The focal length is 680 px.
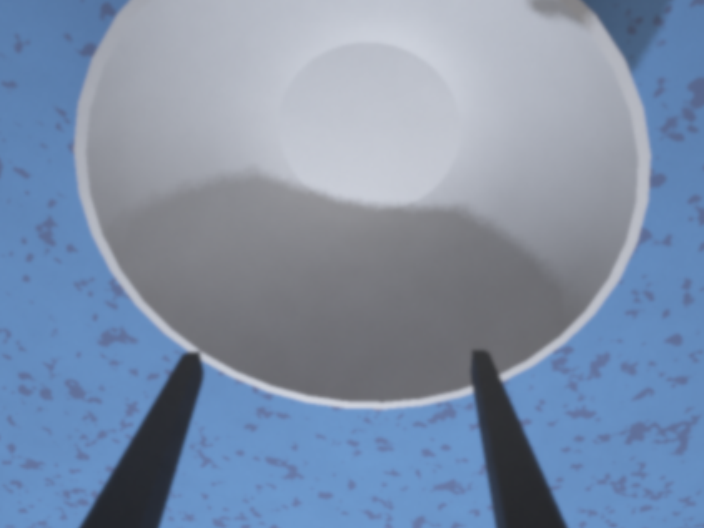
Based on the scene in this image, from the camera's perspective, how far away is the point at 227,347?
0.228m

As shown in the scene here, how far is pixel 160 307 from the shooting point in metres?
0.215

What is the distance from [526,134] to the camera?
8.44 inches

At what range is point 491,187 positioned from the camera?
232mm

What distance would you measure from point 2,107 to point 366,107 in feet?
0.417

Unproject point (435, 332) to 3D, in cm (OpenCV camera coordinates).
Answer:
(3.0, 2.4, 23.9)

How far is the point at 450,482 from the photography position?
0.345m

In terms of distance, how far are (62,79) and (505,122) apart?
0.488ft

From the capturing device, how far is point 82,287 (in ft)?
0.935

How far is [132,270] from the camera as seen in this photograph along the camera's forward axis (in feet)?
0.681

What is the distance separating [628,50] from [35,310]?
0.832 ft

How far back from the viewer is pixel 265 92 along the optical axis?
22.3 cm

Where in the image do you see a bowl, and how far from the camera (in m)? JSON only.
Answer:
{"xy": [361, 172], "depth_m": 0.239}

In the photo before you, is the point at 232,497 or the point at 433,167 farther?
the point at 232,497

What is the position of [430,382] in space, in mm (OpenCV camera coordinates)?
(27, 40, 230)

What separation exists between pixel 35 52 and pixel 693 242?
0.241m
